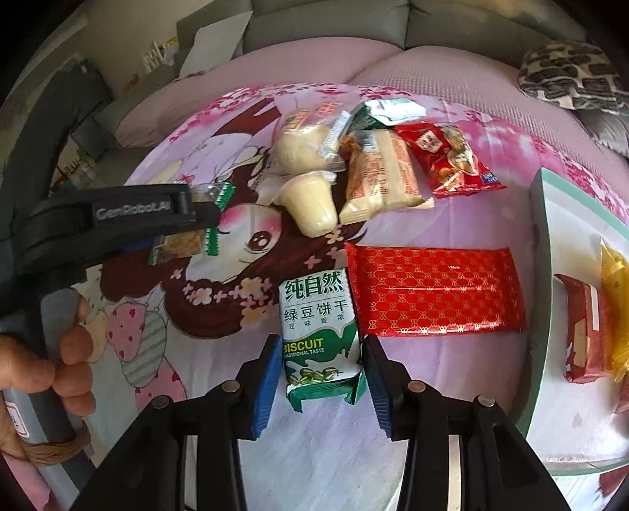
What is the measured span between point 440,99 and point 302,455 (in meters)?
0.417

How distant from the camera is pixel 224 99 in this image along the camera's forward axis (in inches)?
13.28

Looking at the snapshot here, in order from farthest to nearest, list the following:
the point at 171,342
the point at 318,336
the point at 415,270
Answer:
the point at 171,342 > the point at 415,270 > the point at 318,336

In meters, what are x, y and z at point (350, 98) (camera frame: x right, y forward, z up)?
(0.042, 0.258, 0.240)

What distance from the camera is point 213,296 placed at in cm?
17.0

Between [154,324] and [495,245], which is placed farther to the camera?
[154,324]

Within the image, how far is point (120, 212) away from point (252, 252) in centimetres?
12.0

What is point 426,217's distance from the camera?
16.1 cm

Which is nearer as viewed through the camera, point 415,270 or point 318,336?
point 318,336

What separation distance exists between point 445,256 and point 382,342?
68 millimetres

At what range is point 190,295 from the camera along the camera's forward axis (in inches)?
6.88

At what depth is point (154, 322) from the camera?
17.0 cm

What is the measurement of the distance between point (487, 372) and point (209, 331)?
7.30 inches

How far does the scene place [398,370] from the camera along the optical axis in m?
0.085

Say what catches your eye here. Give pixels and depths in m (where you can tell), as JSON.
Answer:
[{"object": "grey sofa", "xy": [314, 23]}, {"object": "yellow jelly cup", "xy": [312, 204], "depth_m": 0.157}, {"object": "clear bag", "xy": [298, 149]}, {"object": "yellow packet", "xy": [613, 283]}, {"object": "red snack bag", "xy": [448, 161], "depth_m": 0.146}, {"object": "brown-red bar", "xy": [585, 326]}]

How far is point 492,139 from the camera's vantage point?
18.5 cm

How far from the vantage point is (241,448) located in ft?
0.389

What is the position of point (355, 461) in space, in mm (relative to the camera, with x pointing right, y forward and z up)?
(21, 106, -103)
